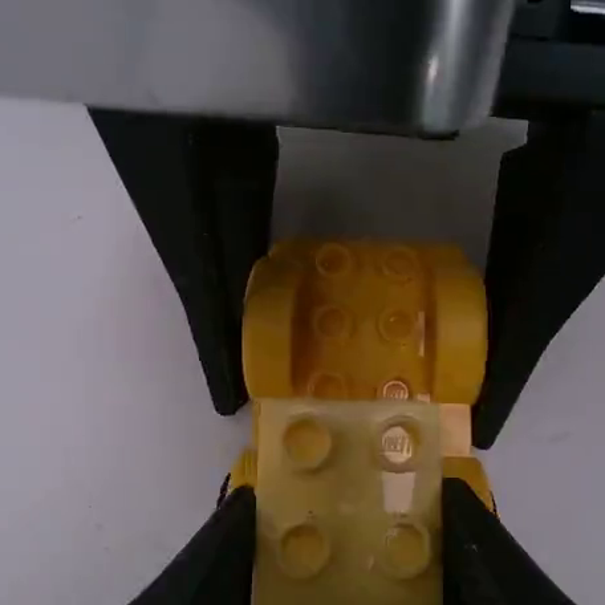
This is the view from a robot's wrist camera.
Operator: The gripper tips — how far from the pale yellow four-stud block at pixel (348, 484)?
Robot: roughly 10mm
